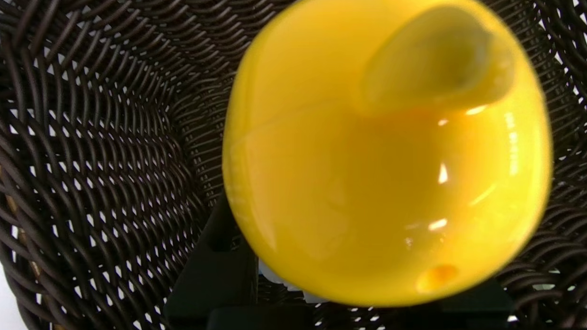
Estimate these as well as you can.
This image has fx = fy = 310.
camera range to the spot at pixel <560, 260>: 4.5 inches
closer one (the spot at pixel <103, 138>, the spot at pixel <226, 105>): The spot at pixel <103, 138>
the spot at pixel <124, 121> to the spot at pixel <560, 260> straight line: 8.0 inches
